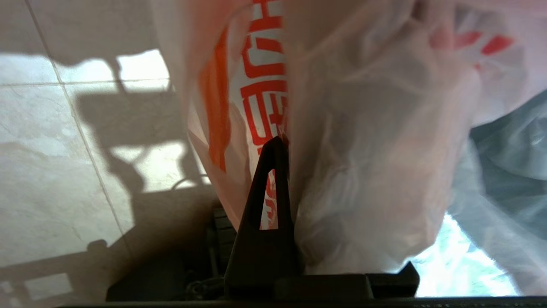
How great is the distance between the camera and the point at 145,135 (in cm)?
41.5

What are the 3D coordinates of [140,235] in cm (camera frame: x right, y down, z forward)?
(-25.5, 14.8, 52.9)

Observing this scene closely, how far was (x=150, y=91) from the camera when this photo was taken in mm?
378

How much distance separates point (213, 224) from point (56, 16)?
14.04 inches

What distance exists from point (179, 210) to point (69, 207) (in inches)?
6.81

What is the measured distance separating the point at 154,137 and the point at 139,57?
0.398 feet

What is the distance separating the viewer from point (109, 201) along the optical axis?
46.2cm

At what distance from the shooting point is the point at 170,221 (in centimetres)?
53.2

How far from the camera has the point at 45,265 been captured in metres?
0.503

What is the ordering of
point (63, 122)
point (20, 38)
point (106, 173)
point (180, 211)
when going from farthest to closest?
point (180, 211) → point (106, 173) → point (63, 122) → point (20, 38)

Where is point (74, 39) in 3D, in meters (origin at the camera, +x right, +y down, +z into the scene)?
(-0.229, -0.137, 0.318)

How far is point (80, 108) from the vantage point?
36.4 centimetres

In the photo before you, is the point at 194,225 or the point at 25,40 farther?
the point at 194,225

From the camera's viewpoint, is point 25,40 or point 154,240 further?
point 154,240

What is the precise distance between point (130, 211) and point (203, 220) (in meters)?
0.135

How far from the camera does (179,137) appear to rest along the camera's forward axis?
0.434 m

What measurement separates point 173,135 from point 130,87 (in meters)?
0.092

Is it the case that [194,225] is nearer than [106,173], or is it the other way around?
[106,173]

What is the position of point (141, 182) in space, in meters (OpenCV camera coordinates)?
(-0.220, 0.041, 0.461)

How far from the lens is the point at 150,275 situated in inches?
19.59

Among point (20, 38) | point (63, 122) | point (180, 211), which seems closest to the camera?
point (20, 38)

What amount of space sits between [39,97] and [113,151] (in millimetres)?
110

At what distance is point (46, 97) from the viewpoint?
34.3 centimetres
